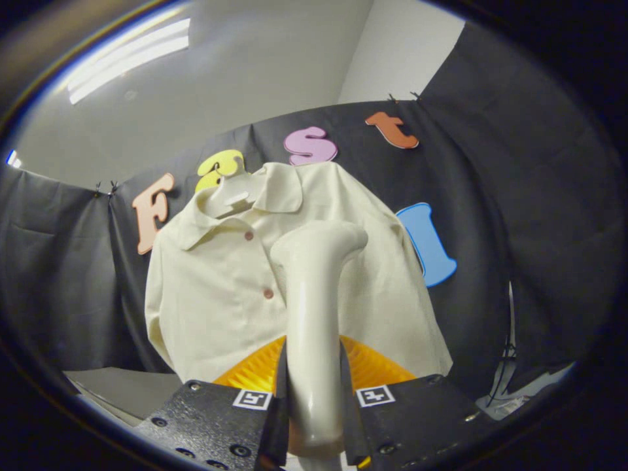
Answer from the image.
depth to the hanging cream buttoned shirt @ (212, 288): 10.9in
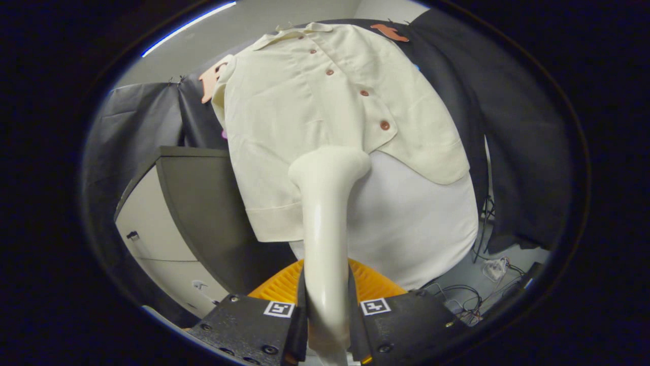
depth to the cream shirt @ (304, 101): 9.5in
